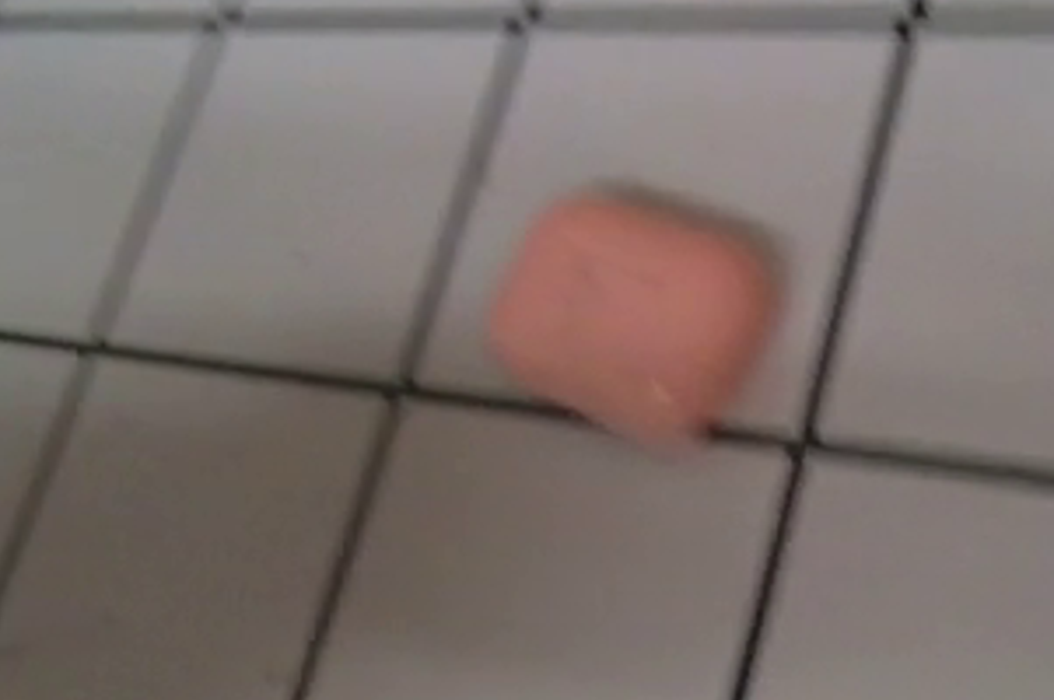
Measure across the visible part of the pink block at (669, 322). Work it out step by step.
Actual span ≈ 6.0 cm
Edge pixels: (507, 268), (766, 355)
Apparent span = √((766 − 507)² + (355 − 268)²) = 273 px
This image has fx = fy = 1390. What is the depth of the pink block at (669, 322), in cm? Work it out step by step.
Depth = focal length × actual span / apparent span = 1390 × 6.0 / 273 = 30.5 cm
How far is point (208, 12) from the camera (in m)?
0.387
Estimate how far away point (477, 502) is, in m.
0.302
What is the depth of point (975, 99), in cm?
29.0
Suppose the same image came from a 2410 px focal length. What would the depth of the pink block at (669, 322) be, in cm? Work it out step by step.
Depth = focal length × actual span / apparent span = 2410 × 6.0 / 273 = 53.0 cm
